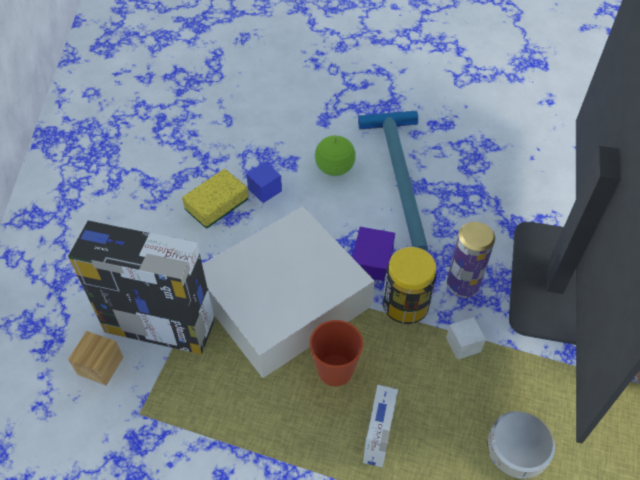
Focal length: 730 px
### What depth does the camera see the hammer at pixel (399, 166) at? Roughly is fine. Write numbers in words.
Fifty inches

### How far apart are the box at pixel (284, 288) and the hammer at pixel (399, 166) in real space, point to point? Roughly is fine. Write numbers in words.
Fourteen inches

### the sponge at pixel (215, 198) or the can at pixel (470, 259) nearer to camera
The can

